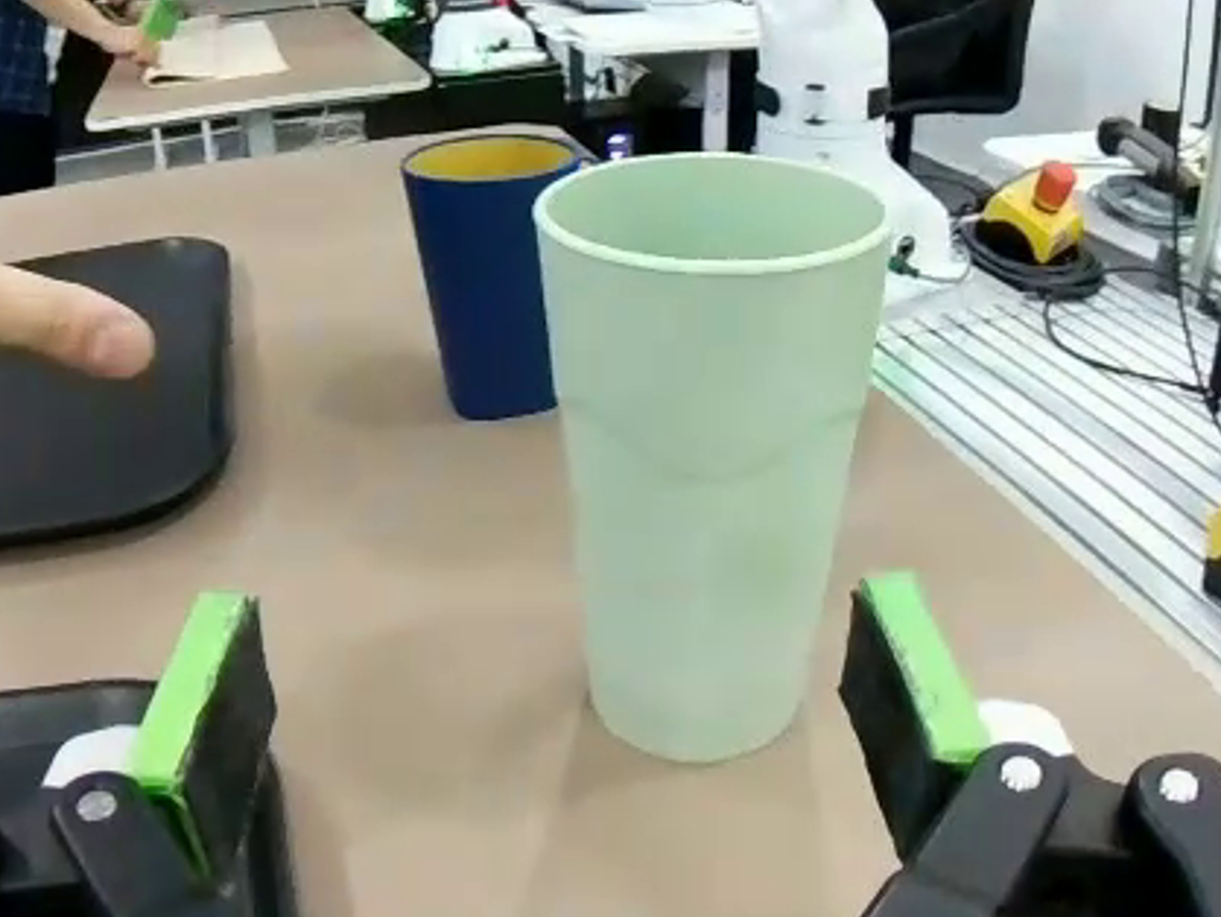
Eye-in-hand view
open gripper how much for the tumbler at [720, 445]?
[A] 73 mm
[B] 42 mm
A
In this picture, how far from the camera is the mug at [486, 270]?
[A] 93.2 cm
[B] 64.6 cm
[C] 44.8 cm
C
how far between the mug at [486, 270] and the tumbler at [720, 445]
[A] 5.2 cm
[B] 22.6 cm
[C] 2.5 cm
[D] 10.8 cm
B
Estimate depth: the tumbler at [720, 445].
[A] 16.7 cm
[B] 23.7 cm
B
